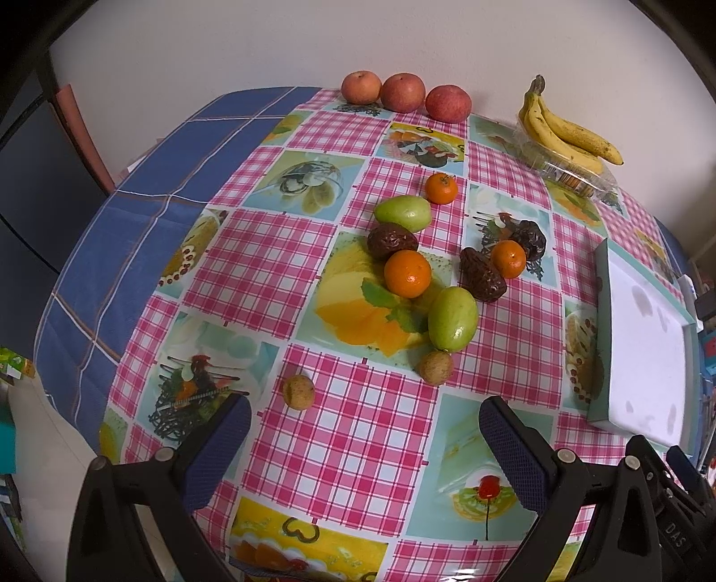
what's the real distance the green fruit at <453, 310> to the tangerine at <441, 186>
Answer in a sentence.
The tangerine at <441, 186> lies at a distance from the green fruit at <453, 310> of about 0.144 meters.
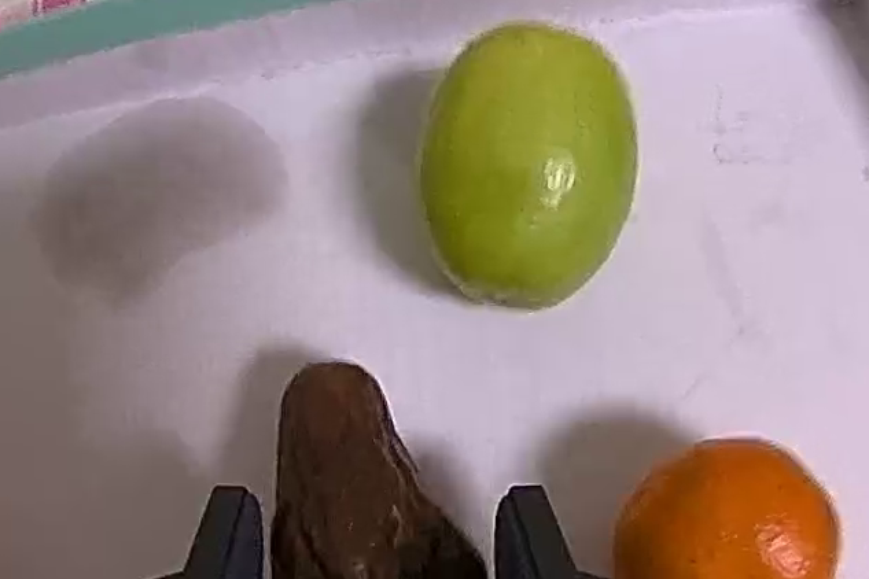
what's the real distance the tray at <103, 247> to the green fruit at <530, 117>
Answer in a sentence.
The green fruit at <530, 117> lies at a distance from the tray at <103, 247> of about 0.096 meters.
